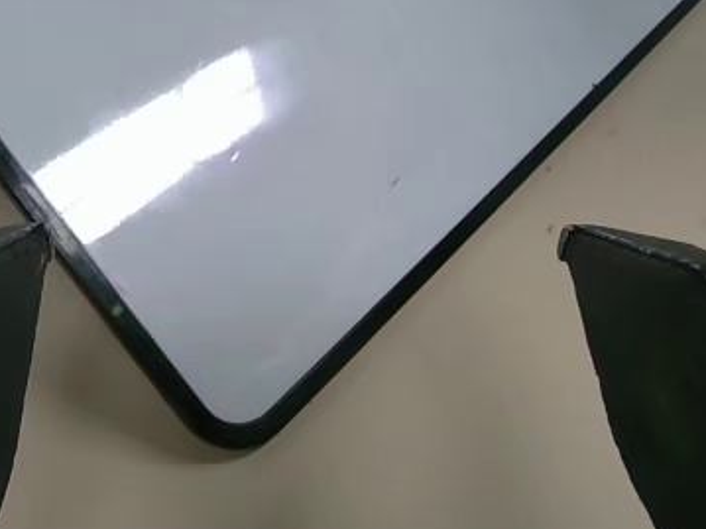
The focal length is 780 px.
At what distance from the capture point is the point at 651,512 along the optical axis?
0.090 metres

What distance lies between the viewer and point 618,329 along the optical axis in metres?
0.097

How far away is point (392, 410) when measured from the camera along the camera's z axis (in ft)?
0.565

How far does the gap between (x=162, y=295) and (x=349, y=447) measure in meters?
0.052

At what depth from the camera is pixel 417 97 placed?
0.188 m

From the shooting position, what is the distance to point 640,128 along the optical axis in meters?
0.224

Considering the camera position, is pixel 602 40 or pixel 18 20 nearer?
pixel 18 20

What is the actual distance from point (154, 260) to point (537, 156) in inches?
4.03

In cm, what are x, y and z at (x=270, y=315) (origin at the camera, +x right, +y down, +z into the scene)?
(-1.7, 1.0, 15.6)

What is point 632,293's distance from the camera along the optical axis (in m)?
0.094

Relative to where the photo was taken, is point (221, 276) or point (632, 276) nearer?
point (632, 276)

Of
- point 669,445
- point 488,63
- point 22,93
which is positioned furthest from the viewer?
point 488,63

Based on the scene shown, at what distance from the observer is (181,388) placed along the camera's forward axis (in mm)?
145

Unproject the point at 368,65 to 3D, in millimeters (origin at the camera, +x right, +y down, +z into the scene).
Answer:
(4, -47, 184)

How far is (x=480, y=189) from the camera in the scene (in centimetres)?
18.9

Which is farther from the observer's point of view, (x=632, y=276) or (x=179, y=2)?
(x=179, y=2)

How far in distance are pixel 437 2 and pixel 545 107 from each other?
39 mm

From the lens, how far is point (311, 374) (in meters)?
0.155

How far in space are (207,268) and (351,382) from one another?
0.148ft

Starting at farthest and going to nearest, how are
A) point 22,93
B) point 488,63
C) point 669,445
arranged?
point 488,63
point 22,93
point 669,445

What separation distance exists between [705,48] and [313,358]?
0.170 metres

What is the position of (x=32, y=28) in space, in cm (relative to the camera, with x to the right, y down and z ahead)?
(-6.5, -4.8, 14.8)
